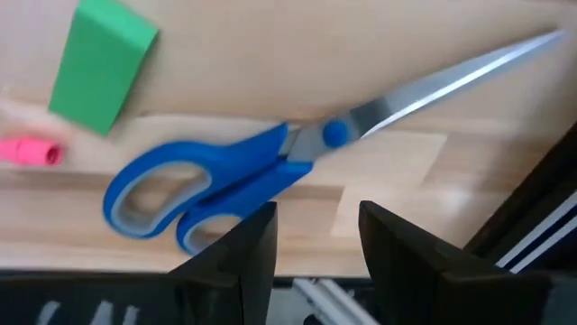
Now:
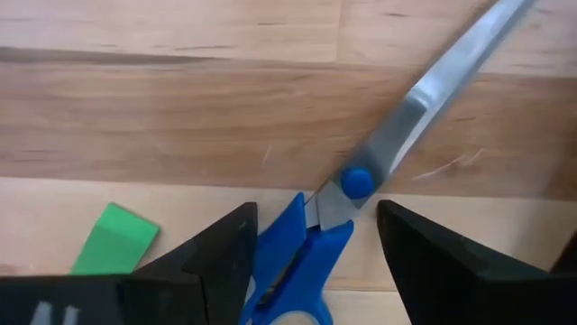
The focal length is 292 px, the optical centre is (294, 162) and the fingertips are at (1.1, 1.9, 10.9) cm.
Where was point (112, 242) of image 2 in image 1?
[103, 42]
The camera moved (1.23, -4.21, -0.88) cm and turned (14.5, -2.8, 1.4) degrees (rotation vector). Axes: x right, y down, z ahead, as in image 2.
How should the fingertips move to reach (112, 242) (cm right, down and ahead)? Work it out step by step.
Match in image 1: (103, 42)
Lens distortion: small
Corrected for the turn = (103, 42) rotated by (-14.5, 2.8, -1.4) degrees = (132, 128)
Parallax in y = 128 - 242 = -114 px
Pixels from centre = 128 - 162 = -34 px
Depth = (focal length * move down - pixels from centre * move ahead) / parallax = (292 * (-4.21) - (-34) * (-0.88)) / (-114) = (-1229.32 - 29.92) / (-114) = -1259.24 / (-114) = 11.0 cm
Right of the camera = (x - centre x) * depth / focal length = (112 - 294) * 11.0 / 292 = -6.9 cm
Down from the camera = (y - centre y) * depth / focal length = (242 - 162) * 11.0 / 292 = 3.0 cm
From the fingertips = (right, down, depth) - fingertips = (-6.9, 3.0, 11.0) - (1.1, 1.9, 10.9) = (-8.0, 1.1, 0.1) cm
Would the fingertips close on that exact spot? no
